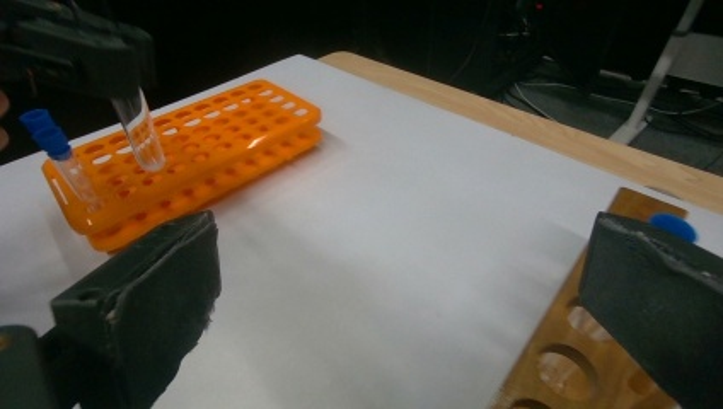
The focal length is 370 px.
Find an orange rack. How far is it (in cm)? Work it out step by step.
Pixel: (205, 144)
Edges: (63, 213), (304, 100)
Apparent size = √((304 − 63)² + (213 − 100)²) = 266 px
True size ≈ 23.9 cm
Distance = focal length × true size ÷ apparent size = 370 × 23.9 ÷ 266 = 33.2 cm
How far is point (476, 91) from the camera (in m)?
1.592
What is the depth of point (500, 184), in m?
0.361
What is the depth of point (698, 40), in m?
1.247
